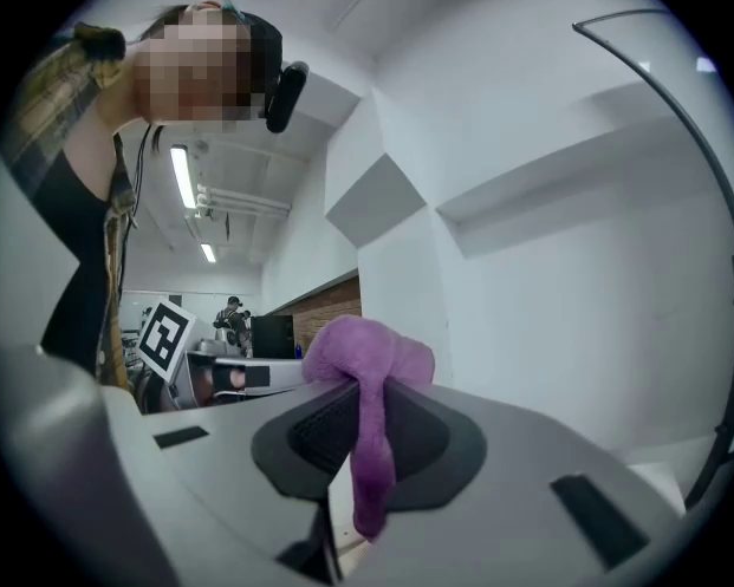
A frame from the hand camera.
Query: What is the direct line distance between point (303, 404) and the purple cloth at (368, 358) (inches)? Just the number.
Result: 1.8
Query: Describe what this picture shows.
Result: A grey gripper holds a soft purple item in a white-walled room, while a person with a blurred face leans in at the upper left and a black-and-white square marker stands behind.
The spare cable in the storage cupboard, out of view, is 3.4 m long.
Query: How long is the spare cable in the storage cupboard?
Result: 3.4 m
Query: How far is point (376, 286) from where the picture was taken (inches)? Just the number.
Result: 27.1
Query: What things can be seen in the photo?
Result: Gripper, fuzzy purple item, black-and-white marker, people, ceiling lights, white walls
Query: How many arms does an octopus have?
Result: Eight
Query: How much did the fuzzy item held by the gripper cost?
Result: Can't tell from the photo
